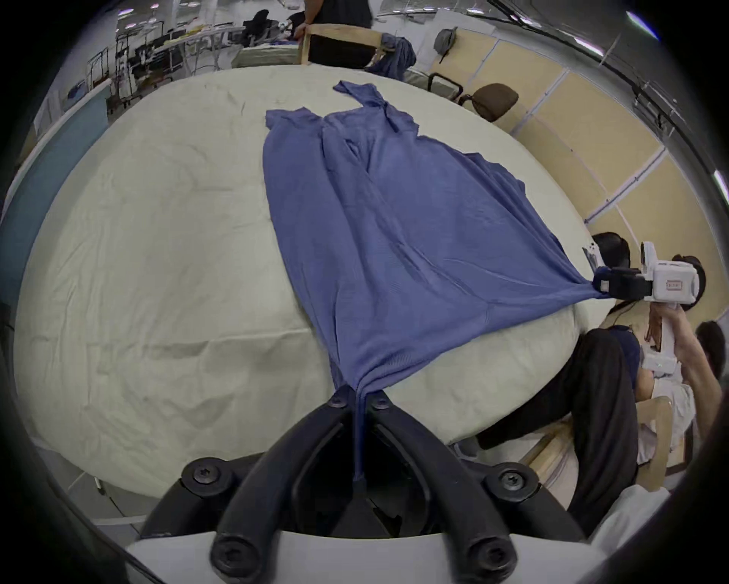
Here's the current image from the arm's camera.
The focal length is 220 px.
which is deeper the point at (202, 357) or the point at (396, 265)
The point at (396, 265).
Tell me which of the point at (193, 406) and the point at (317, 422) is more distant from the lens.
The point at (193, 406).
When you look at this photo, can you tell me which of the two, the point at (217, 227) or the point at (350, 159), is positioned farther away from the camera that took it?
The point at (350, 159).
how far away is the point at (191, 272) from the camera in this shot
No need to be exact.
Roughly 144 millimetres.
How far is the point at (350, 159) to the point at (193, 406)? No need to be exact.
Roughly 288 millimetres.
